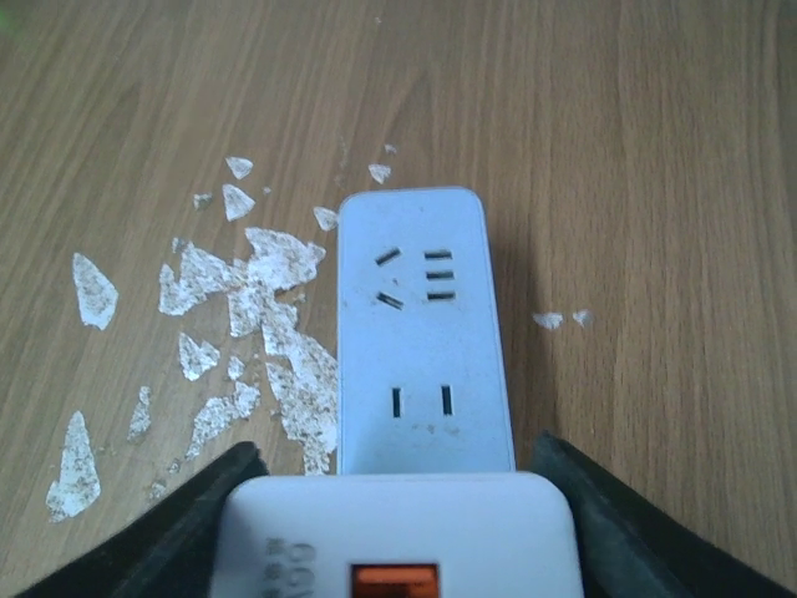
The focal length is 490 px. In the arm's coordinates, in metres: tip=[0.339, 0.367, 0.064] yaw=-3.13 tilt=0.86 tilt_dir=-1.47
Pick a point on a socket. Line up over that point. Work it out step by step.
Socket: pixel (421, 391)
Spot straight below the gripper: (402, 468)
Gap right in the picture ≈ 0.003 m
Gap up in the picture ≈ 0.020 m
Picture right, in the arm's axes = (cos(yaw), sin(yaw)) = (cos(-3.13), sin(-3.13)) = (-1.000, -0.012)
Picture up, in the arm's axes = (-sin(yaw), cos(yaw)) = (0.012, -1.000)
Move = gap right × picture right + gap up × picture up = 0.003 × (-1.000, -0.012) + 0.020 × (0.012, -1.000) = (-0.003, -0.020) m
Target = tip + move = (0.339, 0.367) + (-0.003, -0.020) = (0.336, 0.347) m
Distance to move = √((-0.003)² + (-0.020)²) = 0.02022 m
Lined up before moving (within 0.02 m)? 0.02022 ≥ 0.02, so no
